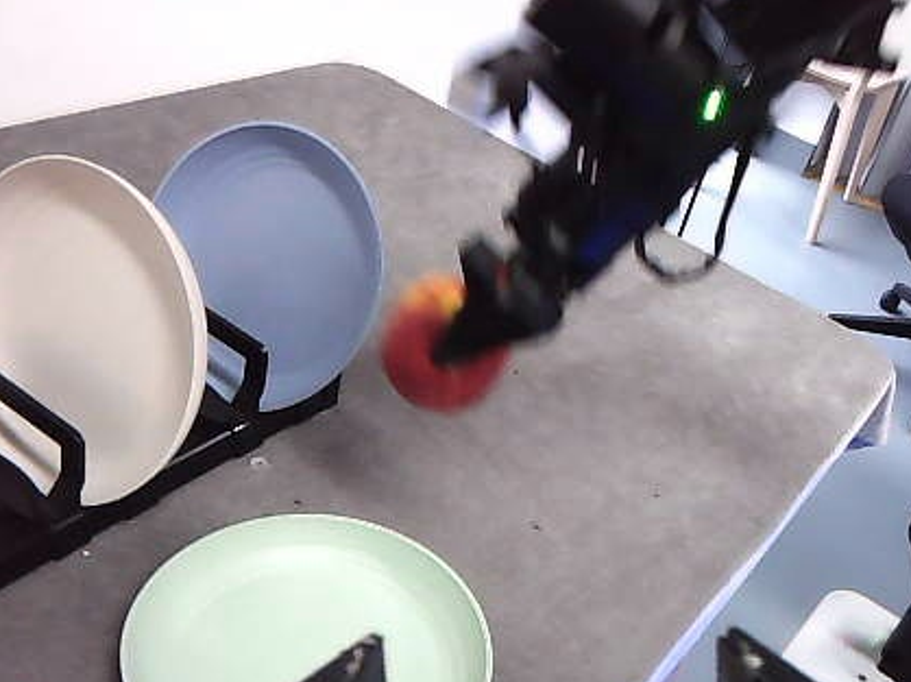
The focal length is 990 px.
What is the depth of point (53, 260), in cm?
59.9
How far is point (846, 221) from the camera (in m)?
3.302
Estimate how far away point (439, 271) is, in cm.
92.9
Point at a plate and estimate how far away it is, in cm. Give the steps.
Pixel: (260, 604)
Edges: (127, 618), (488, 675)
Size in the image = √((488 − 127)² + (675 − 618)²) = 365 px
True size ≈ 20.1 cm
Distance = focal length × true size ÷ size in the image = 990 × 20.1 ÷ 365 = 54.5 cm
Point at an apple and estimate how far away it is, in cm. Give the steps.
Pixel: (419, 321)
Edges: (401, 294), (474, 403)
Size in the image = √((474 − 401)² + (403 − 294)²) = 131 px
True size ≈ 7.6 cm
Distance = focal length × true size ÷ size in the image = 990 × 7.6 ÷ 131 = 57.4 cm
